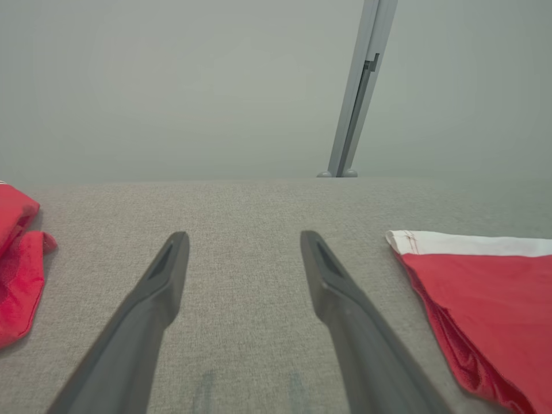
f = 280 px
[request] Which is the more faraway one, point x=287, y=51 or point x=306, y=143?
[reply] point x=306, y=143
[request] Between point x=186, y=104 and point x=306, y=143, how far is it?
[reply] 0.279 meters
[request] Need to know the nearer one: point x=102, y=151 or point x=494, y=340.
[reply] point x=494, y=340
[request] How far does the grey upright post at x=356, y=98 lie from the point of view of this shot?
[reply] 0.656 meters
